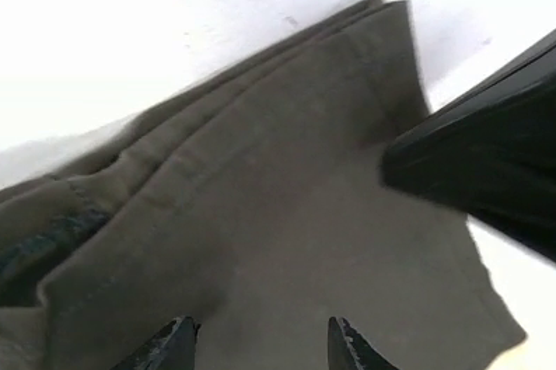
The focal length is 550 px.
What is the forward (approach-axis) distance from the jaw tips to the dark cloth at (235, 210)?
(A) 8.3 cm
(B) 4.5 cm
B
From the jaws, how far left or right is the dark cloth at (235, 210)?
Left: 1.0 cm
